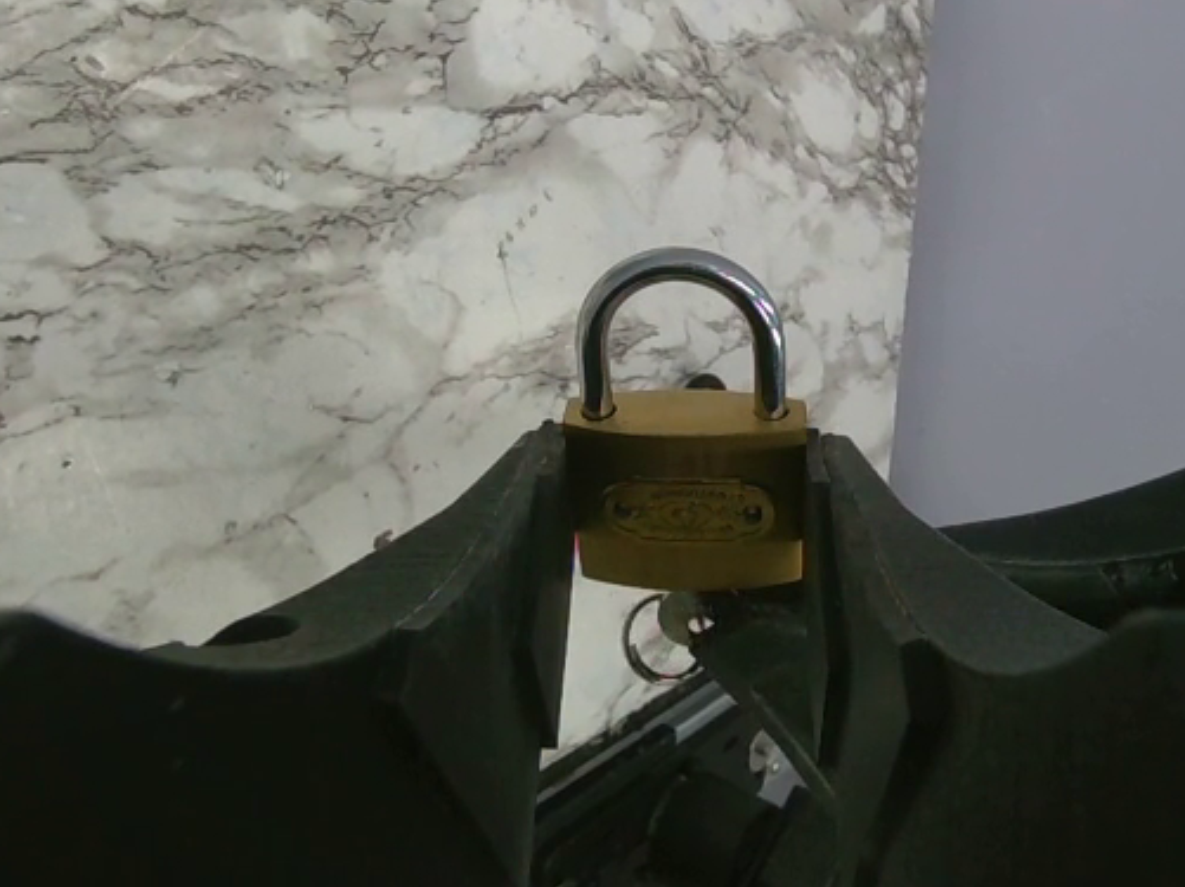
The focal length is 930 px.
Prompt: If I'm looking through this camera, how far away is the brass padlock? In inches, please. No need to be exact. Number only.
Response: 5

